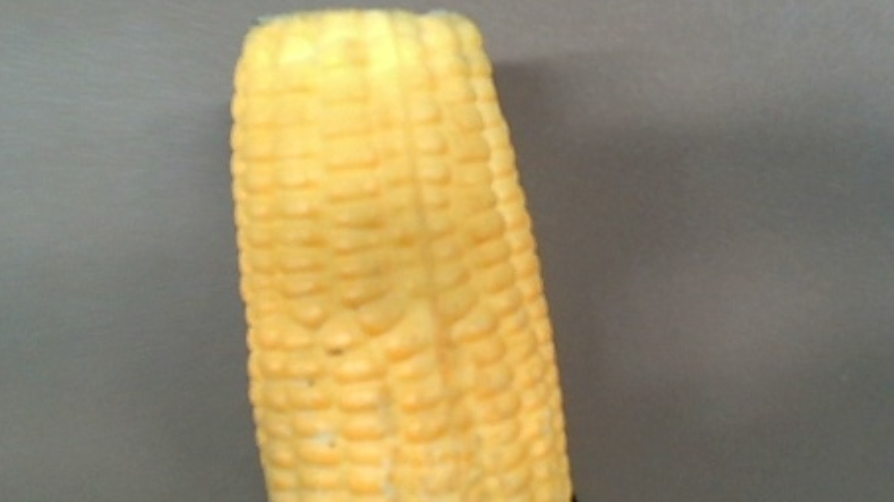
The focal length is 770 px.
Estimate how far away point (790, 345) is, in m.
0.171
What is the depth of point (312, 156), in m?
0.110
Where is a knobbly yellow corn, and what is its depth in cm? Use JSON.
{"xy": [404, 380], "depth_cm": 11.1}
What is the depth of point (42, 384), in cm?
17.1
